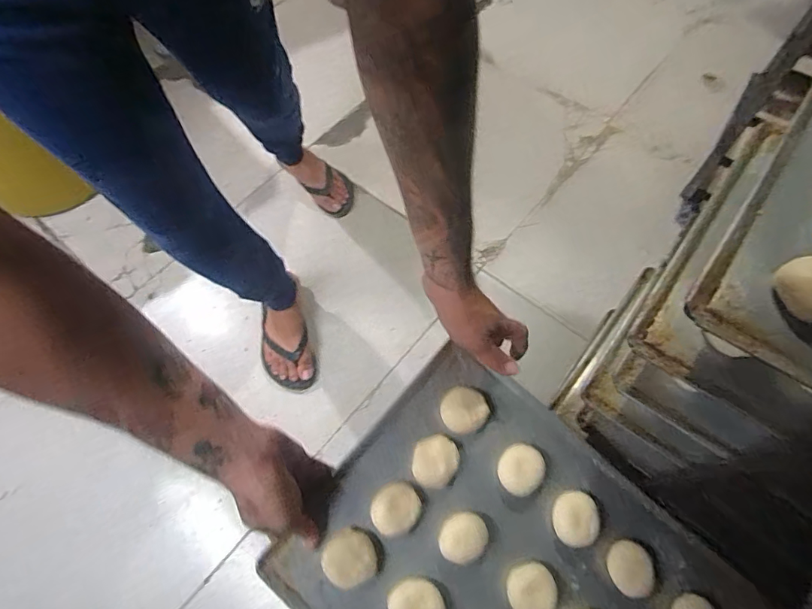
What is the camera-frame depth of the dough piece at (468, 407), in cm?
51.5
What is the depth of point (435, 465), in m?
0.483
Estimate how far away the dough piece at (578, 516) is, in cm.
48.9
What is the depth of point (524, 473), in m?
0.498
